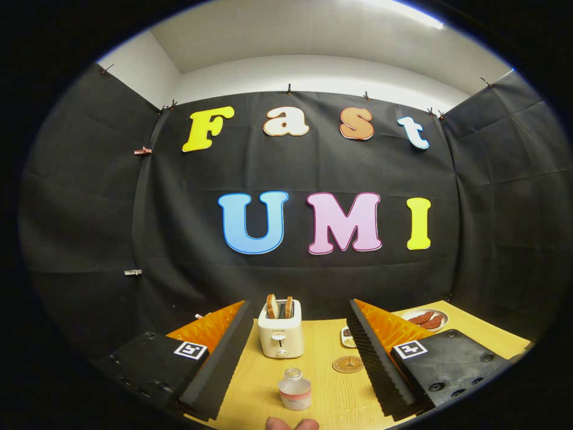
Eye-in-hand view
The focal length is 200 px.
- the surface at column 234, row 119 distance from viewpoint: 91.2 cm
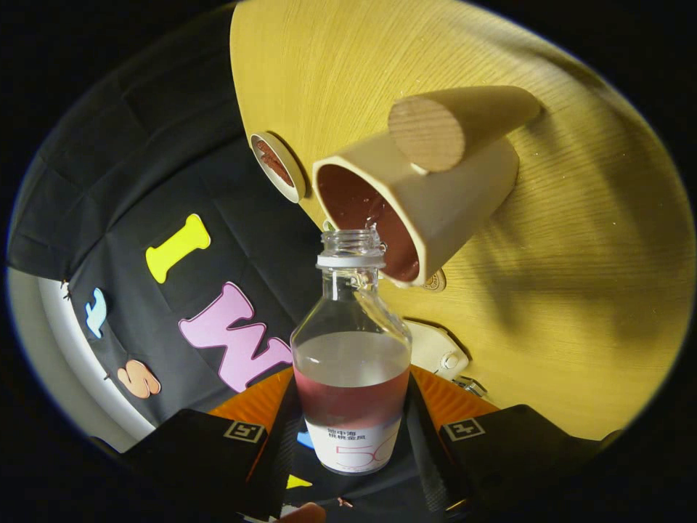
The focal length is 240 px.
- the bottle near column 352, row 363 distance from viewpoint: 9.2 cm
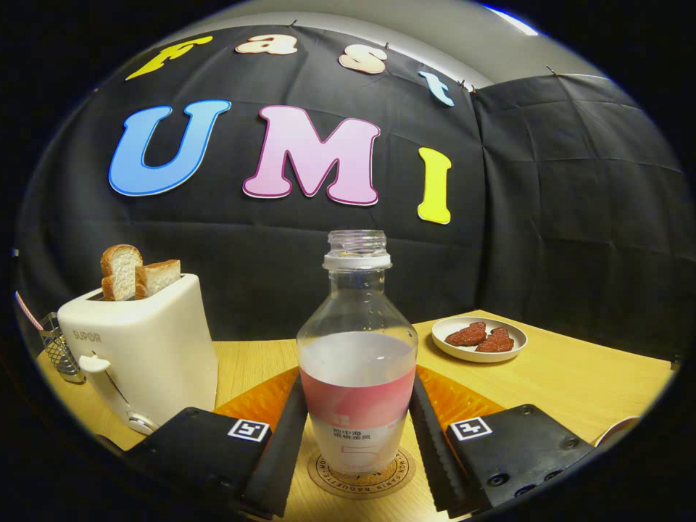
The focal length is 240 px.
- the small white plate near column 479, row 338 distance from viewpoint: 38.6 cm
